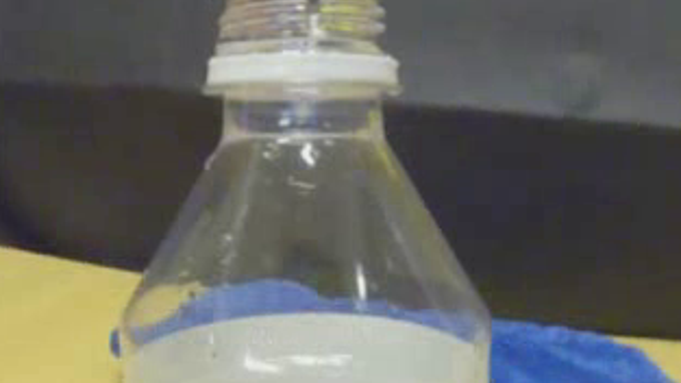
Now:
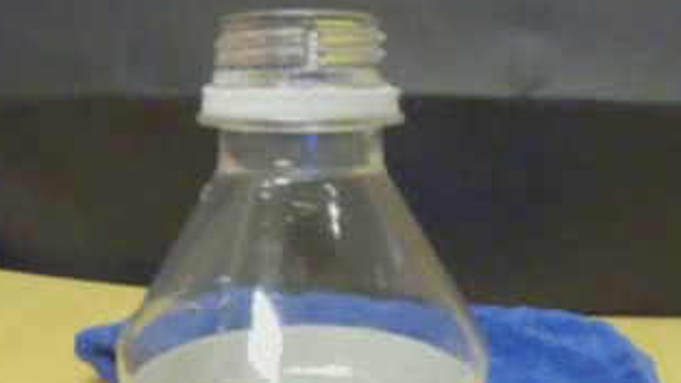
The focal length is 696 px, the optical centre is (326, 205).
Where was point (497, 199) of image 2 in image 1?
[538, 216]
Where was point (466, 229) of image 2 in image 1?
[506, 244]
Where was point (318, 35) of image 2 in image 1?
moved
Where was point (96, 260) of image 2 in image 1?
[134, 249]
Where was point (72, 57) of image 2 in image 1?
[121, 48]
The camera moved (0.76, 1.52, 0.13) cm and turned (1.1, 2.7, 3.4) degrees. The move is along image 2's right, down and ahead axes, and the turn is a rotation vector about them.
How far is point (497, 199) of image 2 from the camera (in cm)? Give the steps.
In image 1: (538, 216)
Lens distortion: too large to triangulate
Estimated depth ≈ 50.1 cm
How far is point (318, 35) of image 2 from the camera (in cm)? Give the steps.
In image 1: it moved, so can't triangulate
Estimated depth ≈ 10.3 cm
